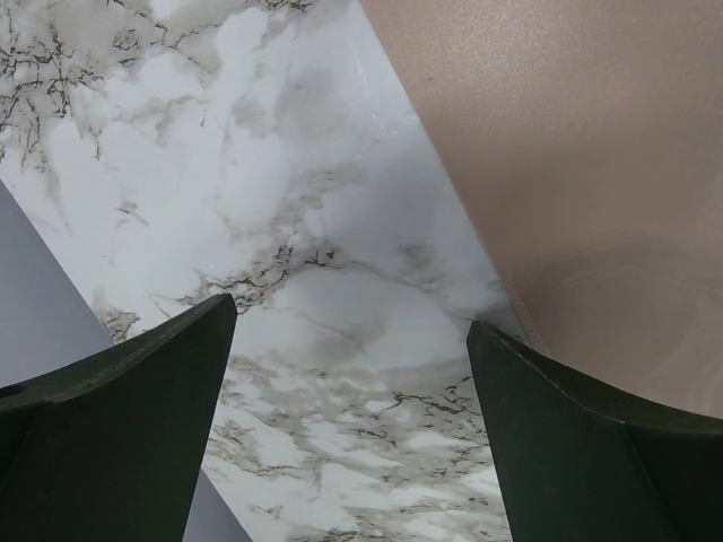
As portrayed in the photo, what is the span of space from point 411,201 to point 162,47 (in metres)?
0.106

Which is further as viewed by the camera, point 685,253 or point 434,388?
point 434,388

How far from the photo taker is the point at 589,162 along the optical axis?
114 millimetres

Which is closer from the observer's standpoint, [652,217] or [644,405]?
[644,405]

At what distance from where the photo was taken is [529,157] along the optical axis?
0.120 meters

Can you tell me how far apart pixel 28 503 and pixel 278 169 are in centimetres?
12.0

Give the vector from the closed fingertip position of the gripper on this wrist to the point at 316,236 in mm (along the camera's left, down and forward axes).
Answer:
(11, -33, 15)

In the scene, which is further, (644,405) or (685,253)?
(685,253)

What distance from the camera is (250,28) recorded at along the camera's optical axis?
0.139 meters

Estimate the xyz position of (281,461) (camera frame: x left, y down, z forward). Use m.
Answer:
(0.046, 0.103, 0.246)

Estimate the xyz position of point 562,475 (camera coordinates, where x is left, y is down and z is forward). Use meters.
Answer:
(-0.036, 0.036, 0.080)

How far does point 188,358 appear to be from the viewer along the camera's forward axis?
0.387ft

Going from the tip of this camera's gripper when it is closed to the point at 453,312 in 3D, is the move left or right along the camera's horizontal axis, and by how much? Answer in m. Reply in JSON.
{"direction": "right", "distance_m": 0.037}

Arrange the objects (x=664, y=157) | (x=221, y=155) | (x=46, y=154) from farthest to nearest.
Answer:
(x=46, y=154), (x=221, y=155), (x=664, y=157)

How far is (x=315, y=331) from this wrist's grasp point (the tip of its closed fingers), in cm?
4.0

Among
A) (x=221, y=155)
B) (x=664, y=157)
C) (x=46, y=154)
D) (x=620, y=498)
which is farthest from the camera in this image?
(x=46, y=154)

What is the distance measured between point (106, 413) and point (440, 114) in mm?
109

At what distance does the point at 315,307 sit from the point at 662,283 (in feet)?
0.389

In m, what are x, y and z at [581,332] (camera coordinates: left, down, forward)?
(-0.067, 0.017, 0.136)

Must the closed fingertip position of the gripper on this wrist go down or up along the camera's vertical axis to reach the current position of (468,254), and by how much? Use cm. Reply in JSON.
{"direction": "up", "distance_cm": 2.6}

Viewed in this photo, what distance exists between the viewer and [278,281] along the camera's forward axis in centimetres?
18.3

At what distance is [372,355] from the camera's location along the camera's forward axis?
0.179 meters

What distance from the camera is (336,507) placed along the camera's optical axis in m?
0.242

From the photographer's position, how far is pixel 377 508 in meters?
0.226

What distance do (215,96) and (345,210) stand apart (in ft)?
0.203

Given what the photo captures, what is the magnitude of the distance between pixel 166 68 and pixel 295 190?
0.065 m

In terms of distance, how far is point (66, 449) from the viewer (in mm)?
70
